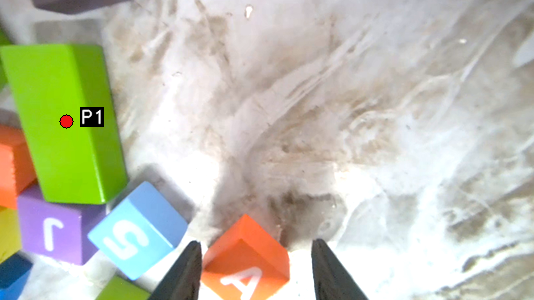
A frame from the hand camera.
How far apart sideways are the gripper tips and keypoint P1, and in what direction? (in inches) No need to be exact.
About 3 in left, I think.
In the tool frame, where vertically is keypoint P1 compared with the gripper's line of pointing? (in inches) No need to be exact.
Target offset 2 in up.
